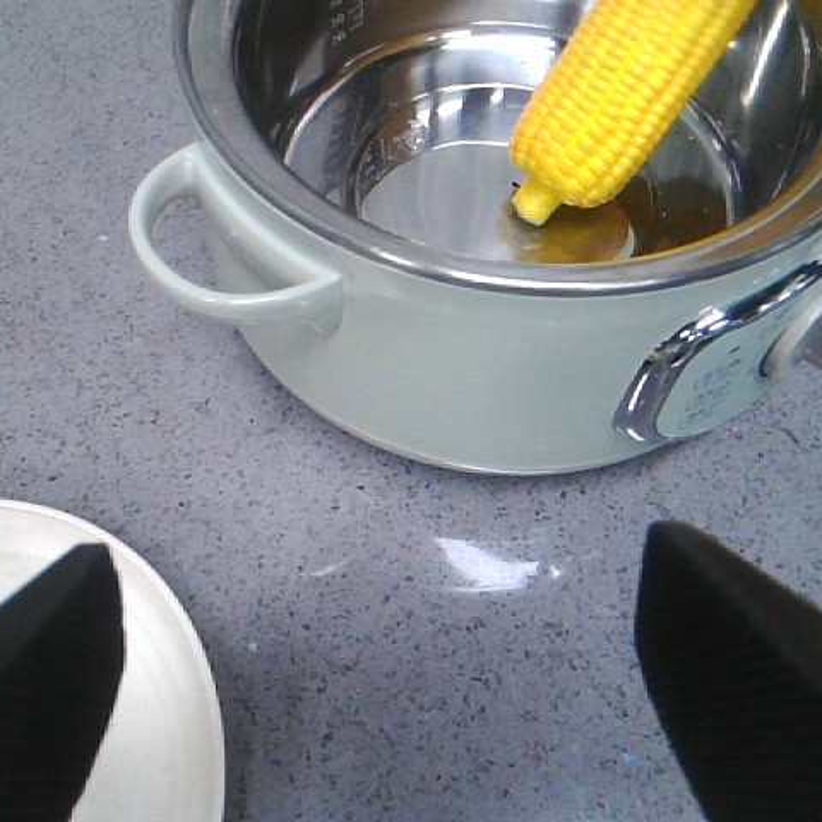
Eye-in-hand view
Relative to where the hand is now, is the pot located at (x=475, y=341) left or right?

right

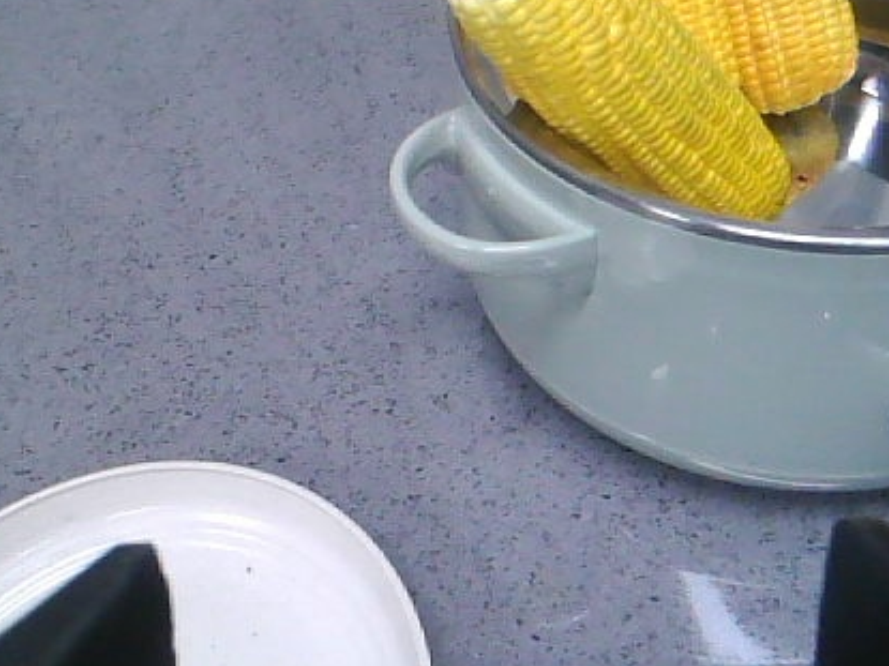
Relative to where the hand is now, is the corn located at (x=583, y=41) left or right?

right

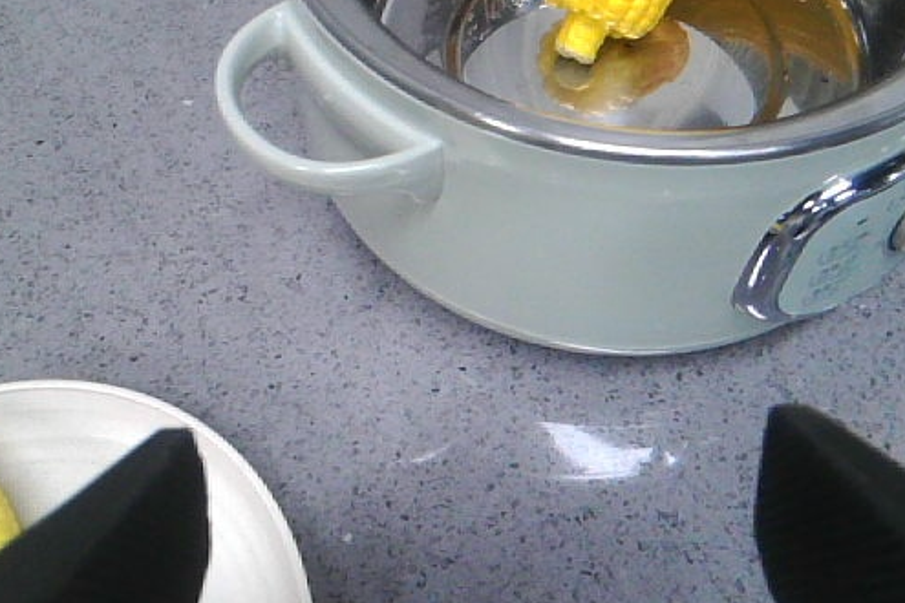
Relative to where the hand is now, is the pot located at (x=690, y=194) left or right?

right

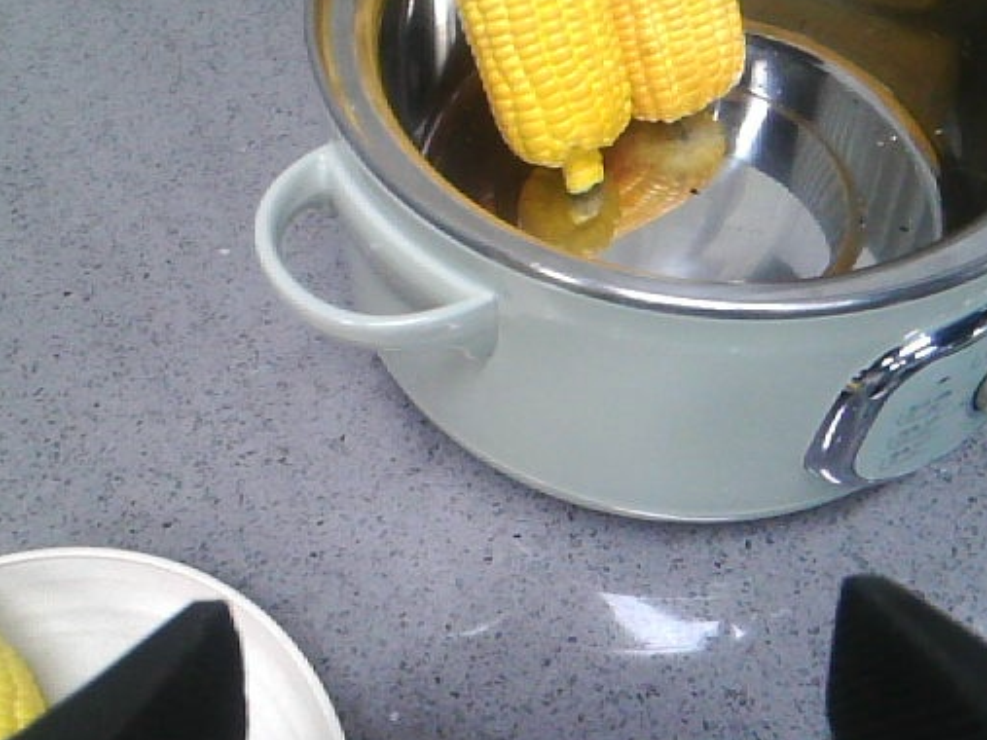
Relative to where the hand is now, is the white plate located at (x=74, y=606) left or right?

left

